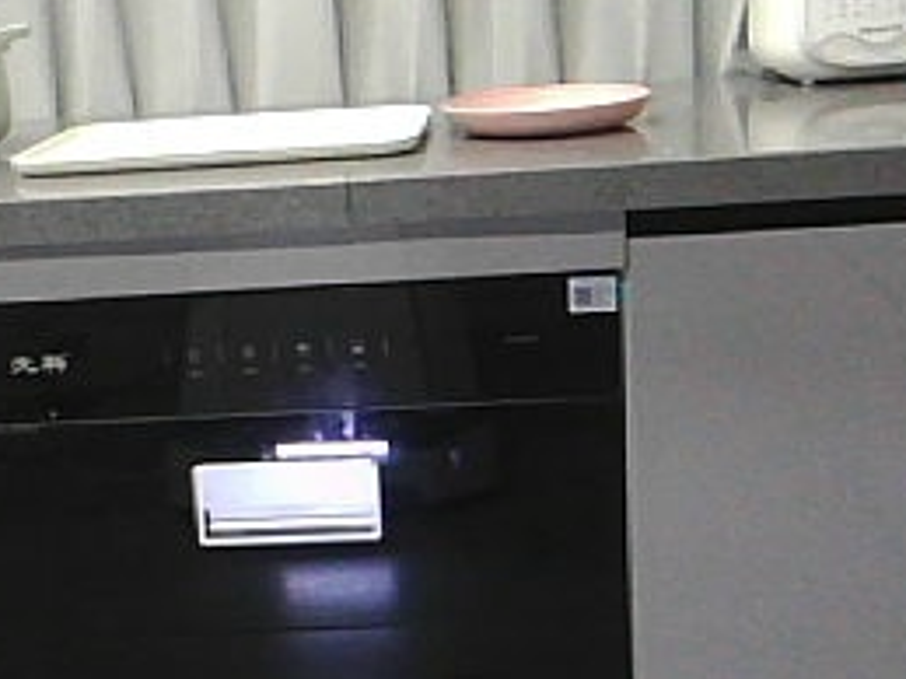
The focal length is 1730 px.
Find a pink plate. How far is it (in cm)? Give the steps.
Location: (519, 110)
Edges: (446, 110), (641, 110)
Apparent size = 641 − 446 = 195 px
True size ≈ 18.6 cm
Distance = focal length × true size ÷ apparent size = 1730 × 18.6 ÷ 195 = 165.0 cm
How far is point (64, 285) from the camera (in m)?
1.477
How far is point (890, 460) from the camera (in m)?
1.463
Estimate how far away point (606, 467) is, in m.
1.488
